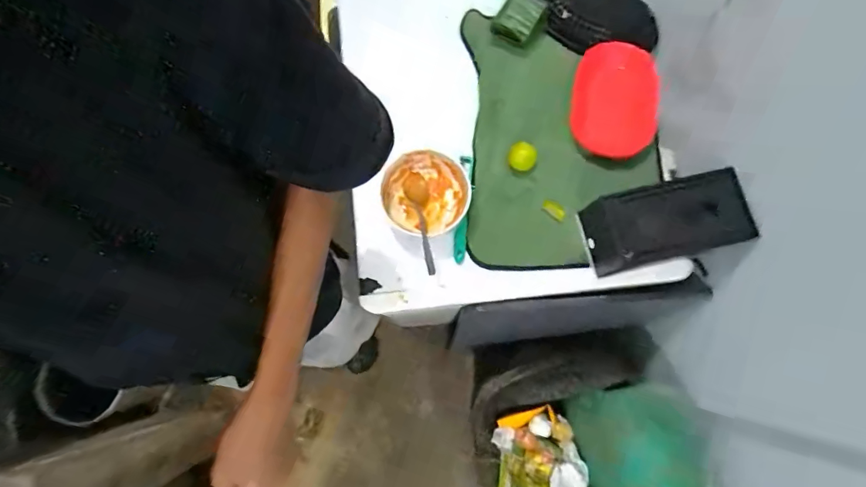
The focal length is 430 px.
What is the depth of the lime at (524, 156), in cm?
66.4
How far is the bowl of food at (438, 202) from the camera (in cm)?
64.0
